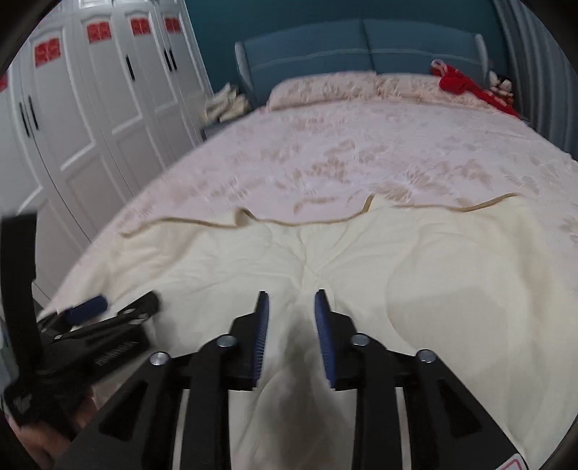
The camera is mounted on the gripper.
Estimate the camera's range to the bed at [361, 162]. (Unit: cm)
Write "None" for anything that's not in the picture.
39.6 centimetres
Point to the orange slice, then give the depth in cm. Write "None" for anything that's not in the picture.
None
